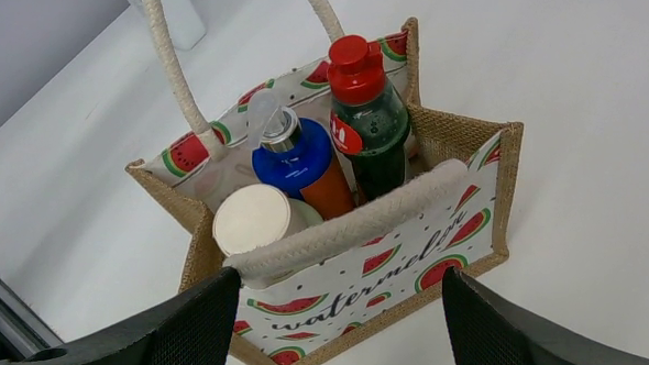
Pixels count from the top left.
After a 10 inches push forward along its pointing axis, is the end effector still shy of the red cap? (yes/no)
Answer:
no
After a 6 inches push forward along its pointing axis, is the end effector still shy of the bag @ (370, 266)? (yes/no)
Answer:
no
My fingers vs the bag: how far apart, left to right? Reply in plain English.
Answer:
To be in line with the bag, the fingertips should slide 0.6 inches to the right.
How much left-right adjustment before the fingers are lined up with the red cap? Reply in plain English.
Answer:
The lateral move that lines the hand up with the red cap is 0.3 inches to the right.
